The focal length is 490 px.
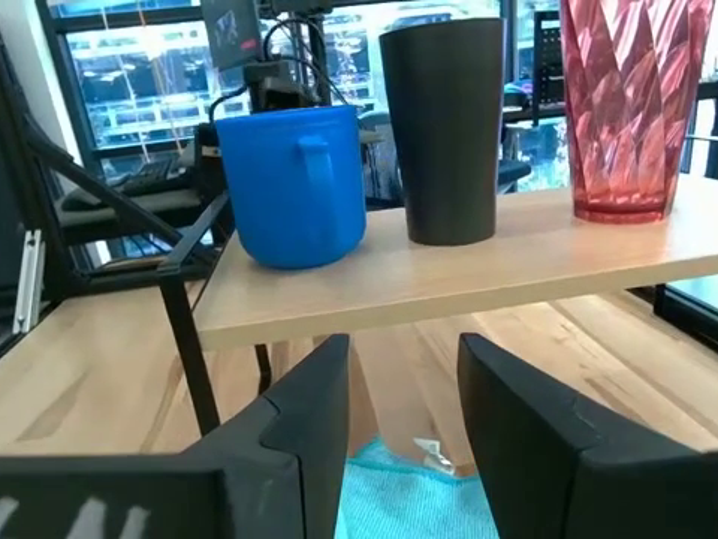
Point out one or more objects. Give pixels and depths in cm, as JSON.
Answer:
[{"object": "blue mug", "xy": [293, 184], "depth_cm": 26.6}]

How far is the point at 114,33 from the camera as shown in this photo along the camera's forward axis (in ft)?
11.164

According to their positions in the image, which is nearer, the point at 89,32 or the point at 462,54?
the point at 462,54

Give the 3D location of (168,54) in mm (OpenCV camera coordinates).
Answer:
(-1367, -1538, 3480)

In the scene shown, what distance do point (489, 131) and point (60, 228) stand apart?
68.1 cm

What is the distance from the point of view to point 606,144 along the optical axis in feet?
1.022

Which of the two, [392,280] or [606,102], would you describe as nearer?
[392,280]

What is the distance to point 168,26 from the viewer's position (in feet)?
11.222

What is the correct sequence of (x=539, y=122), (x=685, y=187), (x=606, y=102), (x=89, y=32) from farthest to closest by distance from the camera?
(x=89, y=32), (x=539, y=122), (x=685, y=187), (x=606, y=102)

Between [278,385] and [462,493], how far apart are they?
0.250m

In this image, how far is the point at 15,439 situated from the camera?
0.415 metres

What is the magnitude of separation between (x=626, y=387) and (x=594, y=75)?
0.803ft

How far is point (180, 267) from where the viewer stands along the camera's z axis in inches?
8.93

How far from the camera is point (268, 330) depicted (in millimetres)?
237

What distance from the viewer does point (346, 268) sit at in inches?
11.55

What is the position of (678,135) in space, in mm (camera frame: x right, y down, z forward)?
(199, -83, 299)

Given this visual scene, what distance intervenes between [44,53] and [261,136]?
398.1cm

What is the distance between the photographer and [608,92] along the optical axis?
0.300m
